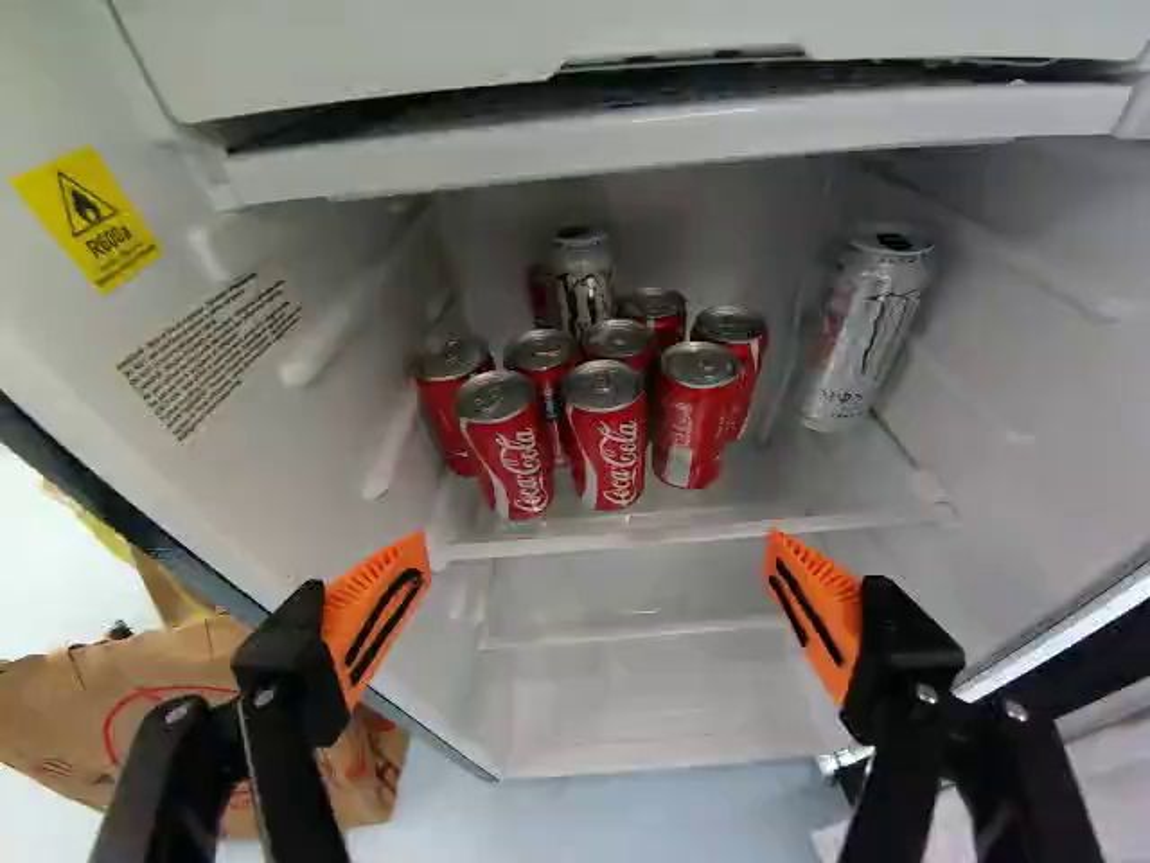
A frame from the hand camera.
Query: How far is the silver can at <581, 281> from where the picture was taken (cm)?
Result: 35.1 centimeters
Query: Determine whether the taller white can at <865, 333> is wider than 10 centimeters.
Result: nope
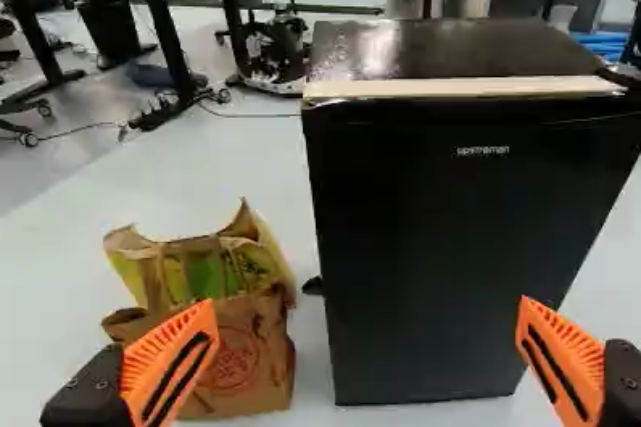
Query: How far is the black mini fridge from where the picture was taken (cm)?
Result: 61.6 centimeters
Query: Determine whether the black mini fridge is wider than 30 centimeters.
Result: yep
